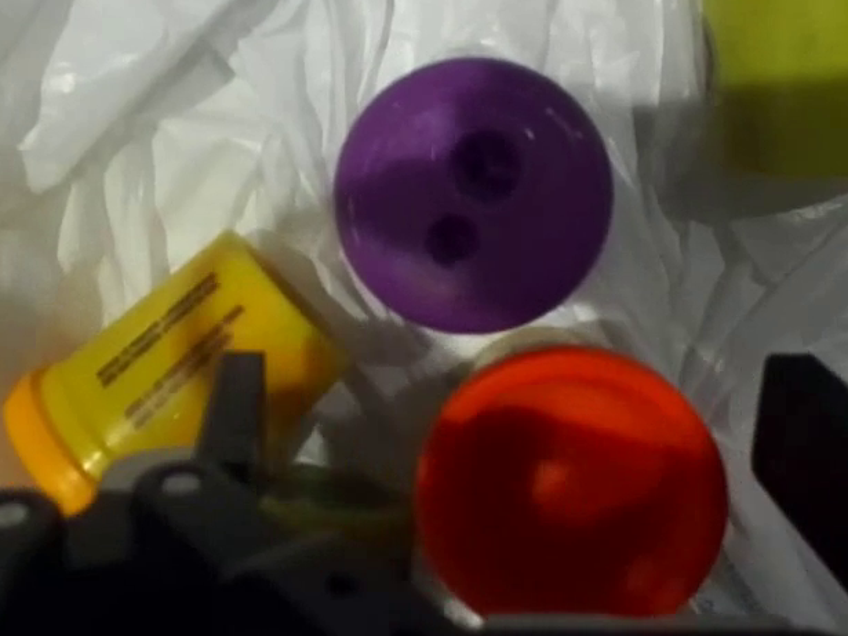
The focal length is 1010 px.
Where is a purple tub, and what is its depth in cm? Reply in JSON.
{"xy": [476, 193], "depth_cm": 15.8}
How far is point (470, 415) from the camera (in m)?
0.164
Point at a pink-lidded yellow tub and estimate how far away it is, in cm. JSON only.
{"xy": [833, 28], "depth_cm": 16.8}
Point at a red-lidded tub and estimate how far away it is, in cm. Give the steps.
Location: (571, 486)
Endpoints: (415, 480), (726, 483)
Apparent span = sqrt((726 - 415)^2 + (483 - 480)^2) = 311 px
Real span ≈ 4.8 cm
Distance = focal length * real span / apparent span = 1010 * 4.8 / 311 = 15.6 cm
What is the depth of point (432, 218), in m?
0.159
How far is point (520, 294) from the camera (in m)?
0.159
